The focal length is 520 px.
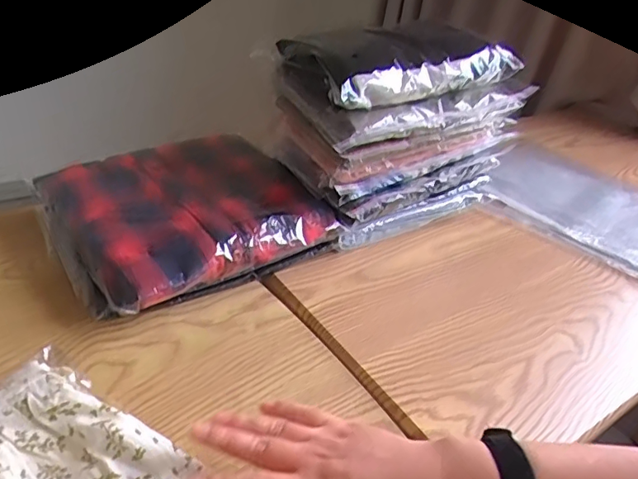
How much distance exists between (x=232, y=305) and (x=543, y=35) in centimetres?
123.9

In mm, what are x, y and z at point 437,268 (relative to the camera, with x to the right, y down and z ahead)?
(147, 36, 643)

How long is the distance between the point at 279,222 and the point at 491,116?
0.320 meters

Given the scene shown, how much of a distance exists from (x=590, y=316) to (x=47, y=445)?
22.65 inches

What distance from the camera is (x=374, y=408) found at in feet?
1.532

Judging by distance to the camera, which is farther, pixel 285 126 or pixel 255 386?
pixel 285 126

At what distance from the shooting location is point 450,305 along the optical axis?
59.1cm

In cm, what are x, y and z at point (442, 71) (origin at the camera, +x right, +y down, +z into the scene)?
(14.2, -19.2, 59.3)

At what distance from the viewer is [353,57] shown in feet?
1.838

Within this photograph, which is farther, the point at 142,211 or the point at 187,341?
the point at 142,211

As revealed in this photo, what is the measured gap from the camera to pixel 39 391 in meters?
0.379

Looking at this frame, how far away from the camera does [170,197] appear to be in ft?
1.880

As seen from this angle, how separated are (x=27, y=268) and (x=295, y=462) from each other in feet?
1.231

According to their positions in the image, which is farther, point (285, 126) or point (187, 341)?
point (285, 126)

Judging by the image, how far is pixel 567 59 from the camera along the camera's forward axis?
52.85 inches

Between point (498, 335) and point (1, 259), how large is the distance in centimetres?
53.4

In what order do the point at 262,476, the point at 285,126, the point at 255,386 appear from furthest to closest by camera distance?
the point at 285,126 > the point at 255,386 > the point at 262,476

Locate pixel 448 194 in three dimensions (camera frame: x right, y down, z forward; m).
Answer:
(0.182, -0.063, 0.728)

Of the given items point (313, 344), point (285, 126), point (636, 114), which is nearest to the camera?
point (313, 344)

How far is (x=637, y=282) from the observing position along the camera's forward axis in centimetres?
69.8

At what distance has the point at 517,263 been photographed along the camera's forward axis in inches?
26.62

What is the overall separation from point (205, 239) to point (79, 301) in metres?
0.137

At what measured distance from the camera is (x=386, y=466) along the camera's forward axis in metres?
0.325
